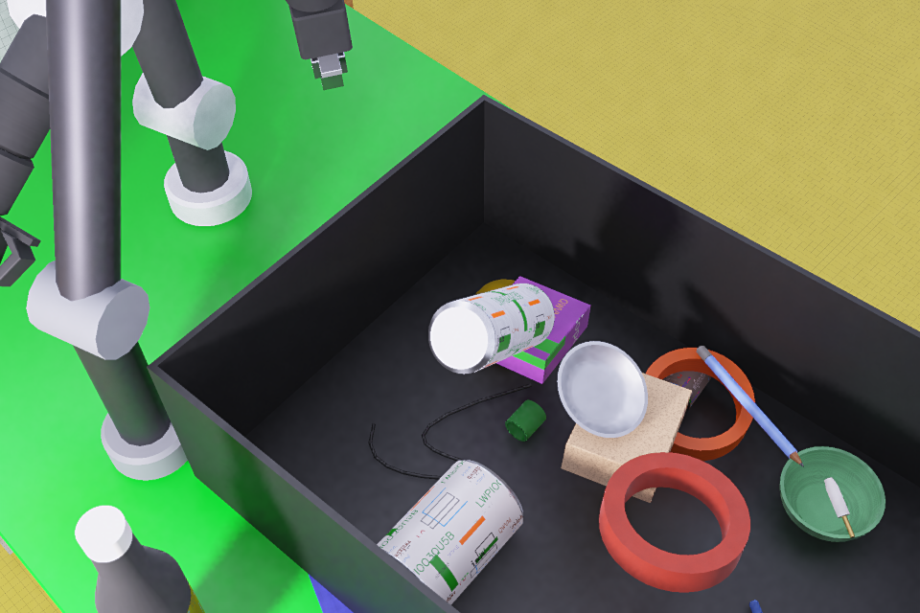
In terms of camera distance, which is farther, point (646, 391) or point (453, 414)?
point (453, 414)

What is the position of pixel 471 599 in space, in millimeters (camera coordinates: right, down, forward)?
(10, 237, 846)

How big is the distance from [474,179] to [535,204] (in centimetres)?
6.6

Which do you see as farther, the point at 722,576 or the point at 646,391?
the point at 646,391

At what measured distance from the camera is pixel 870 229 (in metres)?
2.159

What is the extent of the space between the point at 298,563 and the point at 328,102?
579mm

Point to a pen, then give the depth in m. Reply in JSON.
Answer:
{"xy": [749, 404], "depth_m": 0.871}

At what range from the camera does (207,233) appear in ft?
3.610

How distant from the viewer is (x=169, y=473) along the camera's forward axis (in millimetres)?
919

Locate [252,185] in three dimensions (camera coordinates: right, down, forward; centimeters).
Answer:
(-22.7, -13.3, 114.3)

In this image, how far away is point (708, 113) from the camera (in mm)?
2383

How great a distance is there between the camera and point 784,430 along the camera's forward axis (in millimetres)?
939

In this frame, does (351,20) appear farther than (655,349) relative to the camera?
Yes

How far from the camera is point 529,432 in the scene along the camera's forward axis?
92.2cm

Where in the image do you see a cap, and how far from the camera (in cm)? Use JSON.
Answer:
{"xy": [525, 420], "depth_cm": 92.1}

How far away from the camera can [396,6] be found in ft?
8.685

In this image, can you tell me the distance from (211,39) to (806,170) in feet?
4.708

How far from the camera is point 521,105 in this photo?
240.9cm

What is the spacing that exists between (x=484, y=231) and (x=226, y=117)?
28.5cm
